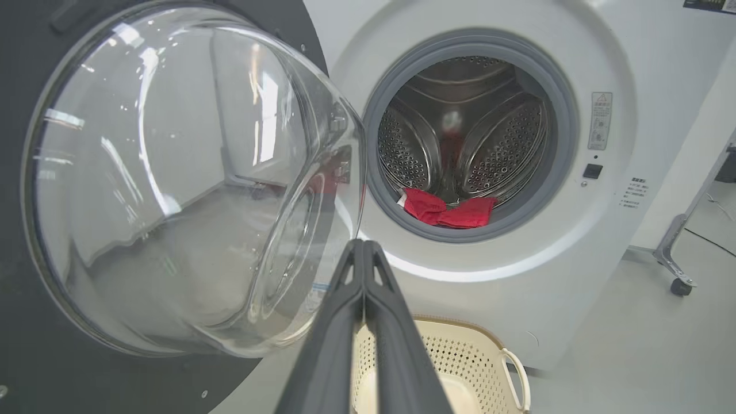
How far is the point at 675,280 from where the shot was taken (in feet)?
3.042

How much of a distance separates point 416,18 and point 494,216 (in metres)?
0.333

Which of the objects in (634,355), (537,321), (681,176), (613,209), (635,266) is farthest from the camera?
(635,266)

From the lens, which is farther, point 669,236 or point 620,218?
point 669,236

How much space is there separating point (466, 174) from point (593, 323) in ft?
1.824

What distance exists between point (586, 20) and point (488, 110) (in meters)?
0.376

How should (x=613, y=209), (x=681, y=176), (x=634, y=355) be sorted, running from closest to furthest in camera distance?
(x=613, y=209)
(x=634, y=355)
(x=681, y=176)

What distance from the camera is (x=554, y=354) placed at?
1.855 feet

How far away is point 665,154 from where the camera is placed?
36.5 centimetres

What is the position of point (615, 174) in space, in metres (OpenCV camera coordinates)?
(0.363, -0.070, 0.398)

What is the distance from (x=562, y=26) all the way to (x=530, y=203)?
0.248 metres

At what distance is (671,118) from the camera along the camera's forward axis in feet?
1.131

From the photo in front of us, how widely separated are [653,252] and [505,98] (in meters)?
0.935

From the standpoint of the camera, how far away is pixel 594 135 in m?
0.392

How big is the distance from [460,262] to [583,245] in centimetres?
19.8

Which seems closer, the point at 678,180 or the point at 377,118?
the point at 377,118

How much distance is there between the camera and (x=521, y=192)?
1.540 feet

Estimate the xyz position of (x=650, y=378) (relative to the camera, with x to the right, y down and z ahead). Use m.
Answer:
(0.669, 0.369, 0.623)

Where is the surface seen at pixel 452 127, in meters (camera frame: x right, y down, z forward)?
(0.224, -0.250, 0.740)

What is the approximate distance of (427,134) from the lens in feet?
2.478

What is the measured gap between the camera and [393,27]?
0.396 m

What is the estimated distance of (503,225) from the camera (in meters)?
0.478

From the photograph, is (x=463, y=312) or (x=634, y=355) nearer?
(x=463, y=312)
